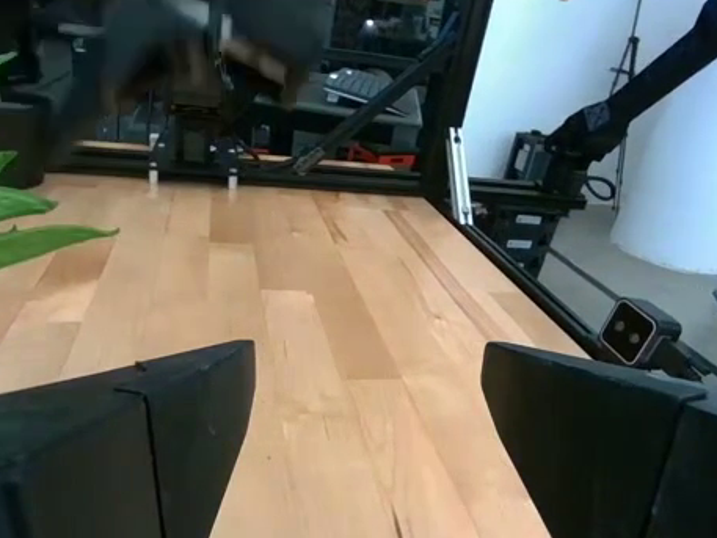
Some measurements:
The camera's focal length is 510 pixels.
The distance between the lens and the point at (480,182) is one hundred six centimetres.
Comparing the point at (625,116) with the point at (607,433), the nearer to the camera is the point at (607,433).
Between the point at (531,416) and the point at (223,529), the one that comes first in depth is the point at (531,416).
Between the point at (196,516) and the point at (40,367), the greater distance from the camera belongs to the point at (40,367).
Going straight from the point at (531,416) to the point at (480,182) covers one hundred one centimetres.
